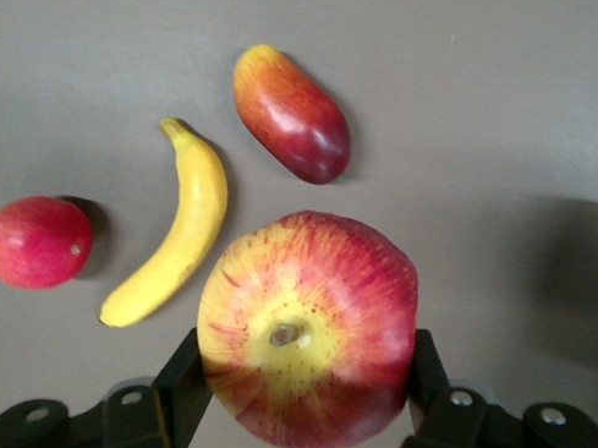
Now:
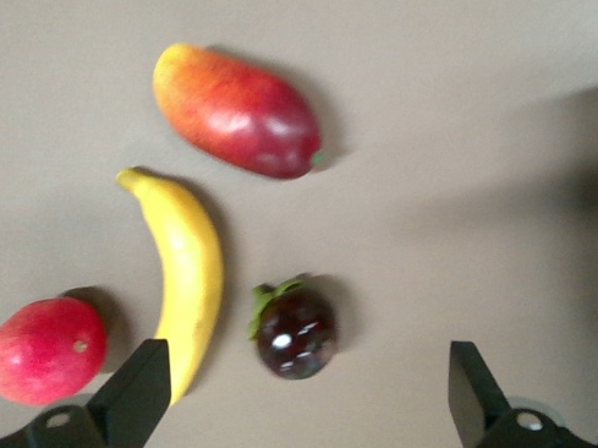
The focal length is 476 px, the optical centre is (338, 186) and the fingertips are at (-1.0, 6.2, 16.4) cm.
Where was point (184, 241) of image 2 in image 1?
[203, 197]
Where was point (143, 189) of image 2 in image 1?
[183, 142]
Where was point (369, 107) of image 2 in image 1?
[388, 151]
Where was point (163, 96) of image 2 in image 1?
[243, 81]
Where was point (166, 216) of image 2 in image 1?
[196, 171]
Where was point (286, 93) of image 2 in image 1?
[340, 121]
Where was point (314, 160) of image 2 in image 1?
[337, 177]
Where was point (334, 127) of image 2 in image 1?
[357, 156]
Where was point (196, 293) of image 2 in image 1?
[197, 242]
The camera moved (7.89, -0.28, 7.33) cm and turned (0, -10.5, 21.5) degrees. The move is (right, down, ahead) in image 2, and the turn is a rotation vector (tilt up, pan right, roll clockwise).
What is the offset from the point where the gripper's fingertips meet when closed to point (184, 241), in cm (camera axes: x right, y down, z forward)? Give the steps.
In image 1: (203, 197)
Lens distortion: small
Without the rotation = (203, 197) rotated by (0, 10.5, -21.5) degrees = (304, 228)
Disparity in x = 304 - 184 = 120 px
Pixels from centre = 304 - 338 = -34 px
Depth = (focal length × move right - pixels from centre × move ahead) / disparity = (476 × 7.89 - (-34) × 7.33) / 120 = (3755.64 - (-249.22)) / 120 = 4004.86 / 120 = 33.4 cm
Right of the camera = (x - centre x) × depth / focal length = (184 - 338) × 33.4 / 476 = -10.8 cm
Down from the camera = (y - centre y) × depth / focal length = (241 - 186) × 33.4 / 476 = 3.9 cm
Offset = (right, down, depth) - fingertips = (-10.8, 3.9, 33.4) - (-1.0, 6.2, 16.4) = (-9.8, -2.3, 17.0) cm
Between the fingers? no
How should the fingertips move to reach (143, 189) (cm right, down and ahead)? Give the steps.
In image 1: (183, 142)
Lens distortion: small
Without the rotation = (183, 142) rotated by (0, 10.5, -21.5) degrees = (268, 185)
Disparity in x = 268 - 143 = 125 px
Pixels from centre = 268 - 338 = -70 px
Depth = (focal length × move right - pixels from centre × move ahead) / disparity = (476 × 7.89 - (-70) × 7.33) / 125 = (3755.64 - (-513.1)) / 125 = 4268.74 / 125 = 34.1 cm
Right of the camera = (x - centre x) × depth / focal length = (143 - 338) × 34.1 / 476 = -14.0 cm
Down from the camera = (y - centre y) × depth / focal length = (189 - 186) × 34.1 / 476 = 0.2 cm
Offset = (right, down, depth) - fingertips = (-14.0, 0.2, 34.1) - (-1.0, 6.2, 16.4) = (-13.0, -6.0, 17.7) cm
Between the fingers? no
